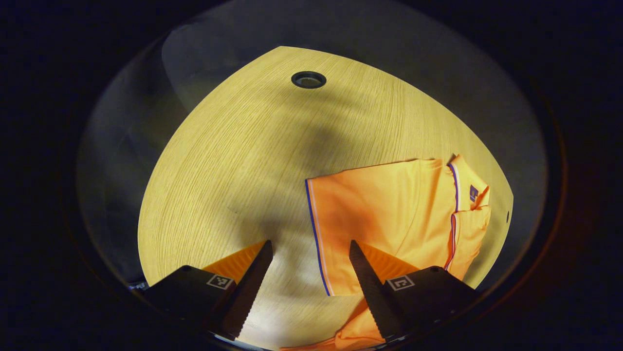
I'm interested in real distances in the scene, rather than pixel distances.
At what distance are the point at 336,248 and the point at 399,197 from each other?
0.099 metres

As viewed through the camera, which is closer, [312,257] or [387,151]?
[312,257]

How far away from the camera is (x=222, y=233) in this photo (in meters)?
0.139

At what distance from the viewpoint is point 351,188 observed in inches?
6.42

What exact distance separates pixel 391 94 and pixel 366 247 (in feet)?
0.843

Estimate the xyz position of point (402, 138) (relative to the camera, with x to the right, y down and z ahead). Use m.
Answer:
(0.123, -0.064, 0.181)

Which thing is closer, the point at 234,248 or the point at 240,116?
the point at 234,248

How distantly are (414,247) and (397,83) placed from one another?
1.035ft

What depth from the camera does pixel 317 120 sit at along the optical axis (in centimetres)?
17.6

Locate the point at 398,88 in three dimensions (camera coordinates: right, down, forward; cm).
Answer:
(15.7, -18.9, 20.6)

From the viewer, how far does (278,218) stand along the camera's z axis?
149mm

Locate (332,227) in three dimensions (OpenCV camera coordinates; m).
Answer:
(0.021, 0.057, 0.153)

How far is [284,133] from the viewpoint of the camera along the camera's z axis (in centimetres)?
16.9

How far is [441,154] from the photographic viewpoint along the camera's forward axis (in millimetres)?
183

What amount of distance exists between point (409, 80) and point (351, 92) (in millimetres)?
175

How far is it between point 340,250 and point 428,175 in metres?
0.163

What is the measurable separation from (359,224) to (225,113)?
230mm

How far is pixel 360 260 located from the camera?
11.0cm

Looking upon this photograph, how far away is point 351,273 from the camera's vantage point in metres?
0.140

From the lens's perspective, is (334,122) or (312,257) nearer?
(312,257)

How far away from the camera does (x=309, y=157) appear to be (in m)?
0.166
